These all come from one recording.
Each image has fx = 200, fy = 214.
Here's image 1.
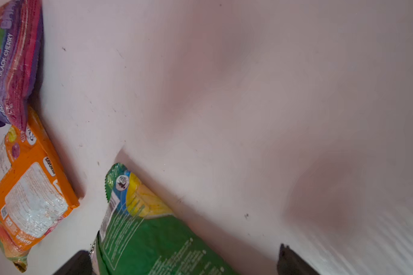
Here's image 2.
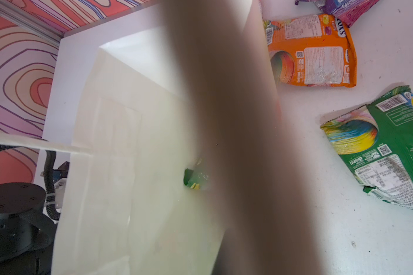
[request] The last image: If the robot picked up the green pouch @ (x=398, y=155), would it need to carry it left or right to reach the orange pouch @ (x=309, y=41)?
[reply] left
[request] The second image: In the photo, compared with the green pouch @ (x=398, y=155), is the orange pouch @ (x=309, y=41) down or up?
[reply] up
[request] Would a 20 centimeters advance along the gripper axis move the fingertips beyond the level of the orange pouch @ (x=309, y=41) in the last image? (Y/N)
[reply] N
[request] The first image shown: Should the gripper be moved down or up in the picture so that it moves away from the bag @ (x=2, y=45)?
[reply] down
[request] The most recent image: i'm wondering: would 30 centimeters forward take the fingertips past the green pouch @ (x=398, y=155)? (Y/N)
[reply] Y
